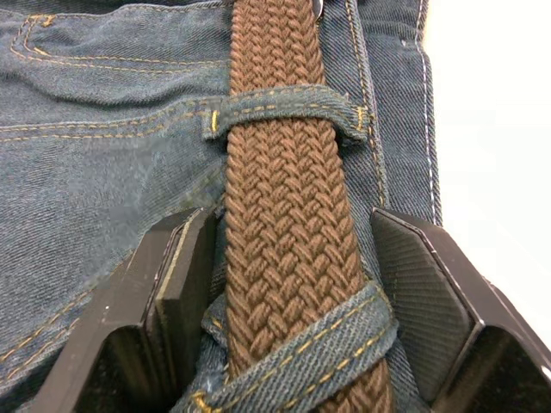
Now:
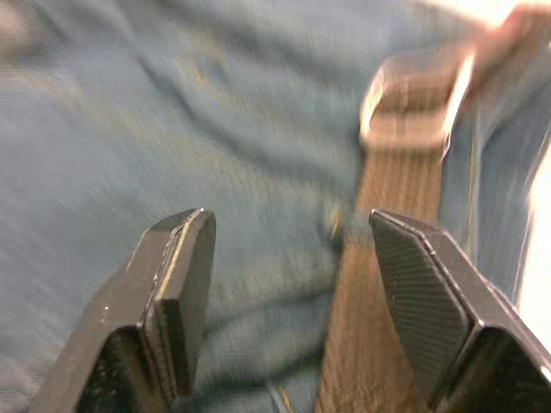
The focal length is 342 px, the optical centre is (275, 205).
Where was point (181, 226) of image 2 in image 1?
on the gripper
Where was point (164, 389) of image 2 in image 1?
on the gripper
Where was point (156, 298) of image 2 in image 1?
on the gripper
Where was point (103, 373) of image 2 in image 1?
on the gripper
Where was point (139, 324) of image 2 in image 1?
on the gripper
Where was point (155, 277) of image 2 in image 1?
on the gripper
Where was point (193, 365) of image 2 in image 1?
on the gripper
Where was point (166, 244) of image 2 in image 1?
on the gripper
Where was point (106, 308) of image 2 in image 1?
on the gripper
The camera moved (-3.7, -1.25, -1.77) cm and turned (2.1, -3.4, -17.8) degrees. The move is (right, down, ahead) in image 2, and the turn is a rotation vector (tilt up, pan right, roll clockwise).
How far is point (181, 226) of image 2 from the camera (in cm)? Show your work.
Match in image 1: it moves with the camera, so can't triangulate
Depth ≈ 7.4 cm
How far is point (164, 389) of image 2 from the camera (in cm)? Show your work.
Match in image 1: it moves with the camera, so can't triangulate
Depth ≈ 6.2 cm
